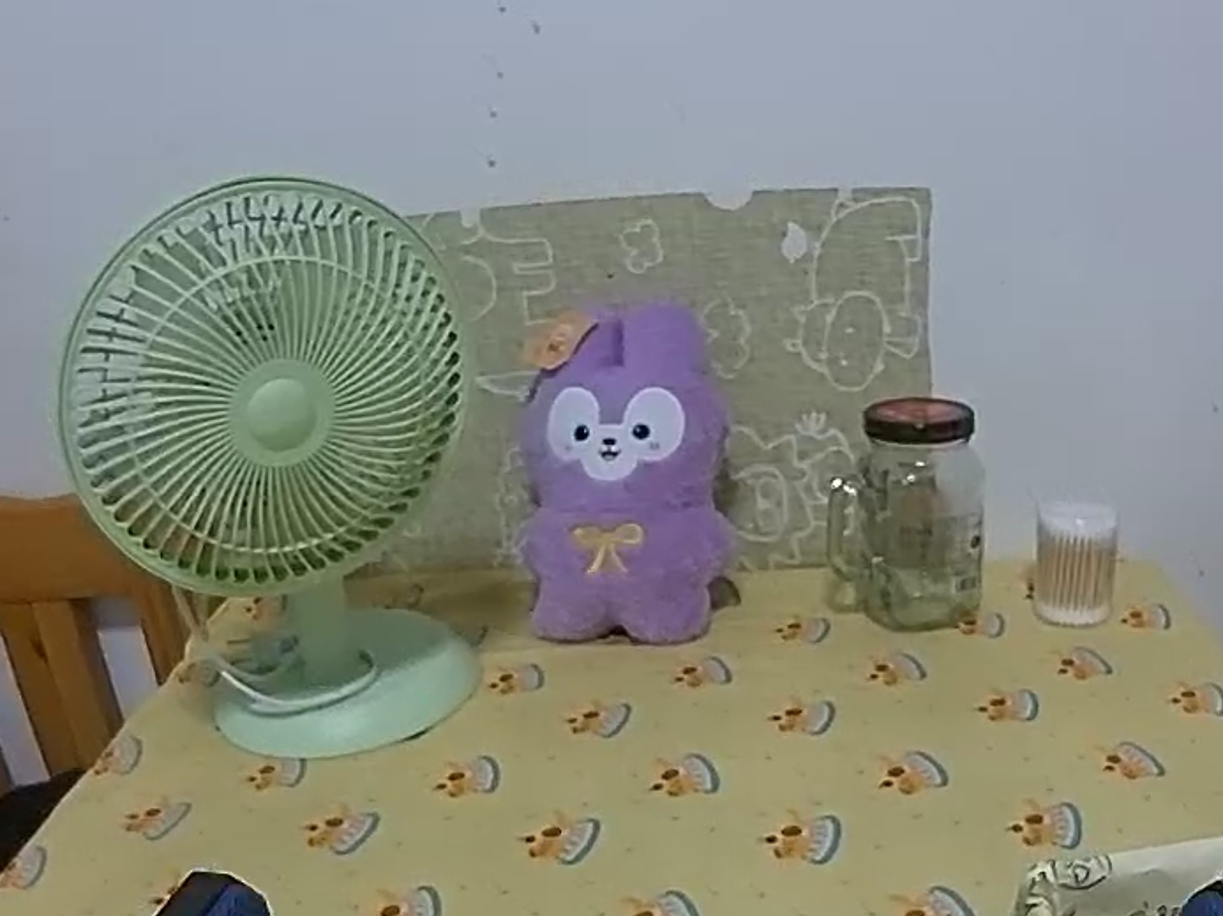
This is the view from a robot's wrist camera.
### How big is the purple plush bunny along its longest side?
23 cm

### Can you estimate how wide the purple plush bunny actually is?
12 cm

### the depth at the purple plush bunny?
70 cm

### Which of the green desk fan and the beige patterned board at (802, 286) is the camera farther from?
the beige patterned board

